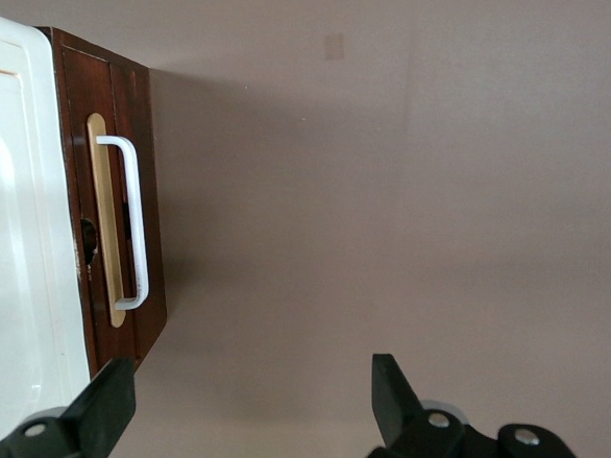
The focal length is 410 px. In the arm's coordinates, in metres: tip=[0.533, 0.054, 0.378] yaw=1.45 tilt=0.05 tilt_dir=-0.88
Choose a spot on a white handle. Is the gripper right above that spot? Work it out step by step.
White handle: at (125, 304)
Where the gripper would land: (279, 195)
Gap right in the picture ≈ -0.151 m
Gap up in the picture ≈ -0.085 m
Picture right, in the arm's axes = (cos(yaw), sin(yaw)) = (cos(1.45), sin(1.45)) = (0.121, 0.993)
Picture up, in the arm's axes = (-sin(yaw), cos(yaw)) = (-0.993, 0.121)
Move = gap right × picture right + gap up × picture up = -0.151 × (0.121, 0.993) + (-0.085) × (-0.993, 0.121) = (0.066, -0.160) m
Goal = tip + move = (0.533, 0.054) + (0.066, -0.160) = (0.599, -0.106) m
Length of the move = √(0.066² + (-0.160)²) = 0.173 m
Lined up (within 0.02 m)? 0.173 ≥ 0.02, so no
